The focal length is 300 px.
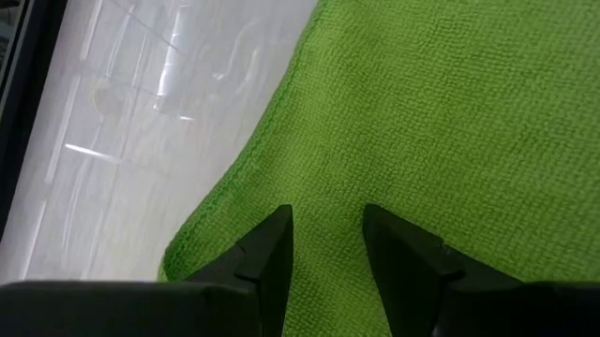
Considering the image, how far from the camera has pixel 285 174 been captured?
133 mm

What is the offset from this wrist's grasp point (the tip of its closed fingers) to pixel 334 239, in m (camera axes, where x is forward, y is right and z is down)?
(0.010, 0.002, 0.008)

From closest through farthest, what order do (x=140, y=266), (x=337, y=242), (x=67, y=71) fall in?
(x=337, y=242) < (x=140, y=266) < (x=67, y=71)

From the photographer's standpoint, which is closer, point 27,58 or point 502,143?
point 502,143

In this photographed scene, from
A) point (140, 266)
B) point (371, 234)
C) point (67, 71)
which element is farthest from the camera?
point (67, 71)

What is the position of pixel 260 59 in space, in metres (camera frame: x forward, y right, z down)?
(0.142, -0.020, -0.053)

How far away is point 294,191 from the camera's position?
0.424 ft

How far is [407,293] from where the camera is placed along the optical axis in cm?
7.3

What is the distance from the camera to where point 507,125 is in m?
0.108

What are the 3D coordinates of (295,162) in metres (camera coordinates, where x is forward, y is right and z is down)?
(0.132, -0.003, -0.004)

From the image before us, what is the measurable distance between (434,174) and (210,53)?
0.401ft

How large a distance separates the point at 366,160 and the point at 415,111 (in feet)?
0.089

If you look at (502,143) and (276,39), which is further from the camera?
(276,39)

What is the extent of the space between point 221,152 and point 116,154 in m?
0.075

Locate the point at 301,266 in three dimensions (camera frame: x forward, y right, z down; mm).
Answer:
(121, 0, 38)

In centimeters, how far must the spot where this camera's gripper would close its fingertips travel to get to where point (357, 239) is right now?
1.5

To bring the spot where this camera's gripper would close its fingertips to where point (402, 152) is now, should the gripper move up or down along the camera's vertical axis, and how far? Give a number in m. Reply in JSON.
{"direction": "up", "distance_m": 0.027}

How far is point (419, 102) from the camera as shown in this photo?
4.71 inches

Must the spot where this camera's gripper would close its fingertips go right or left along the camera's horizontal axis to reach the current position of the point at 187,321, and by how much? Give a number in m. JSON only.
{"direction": "left", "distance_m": 0.024}

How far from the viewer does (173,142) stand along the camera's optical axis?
0.158 metres

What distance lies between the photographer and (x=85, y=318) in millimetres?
37

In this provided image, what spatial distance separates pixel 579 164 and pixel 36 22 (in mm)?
320

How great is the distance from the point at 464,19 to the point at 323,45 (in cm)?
5.6

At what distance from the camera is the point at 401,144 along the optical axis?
11.9 cm

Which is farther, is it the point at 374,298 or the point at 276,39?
the point at 276,39

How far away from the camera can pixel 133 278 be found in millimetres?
157

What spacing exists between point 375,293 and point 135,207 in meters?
0.131
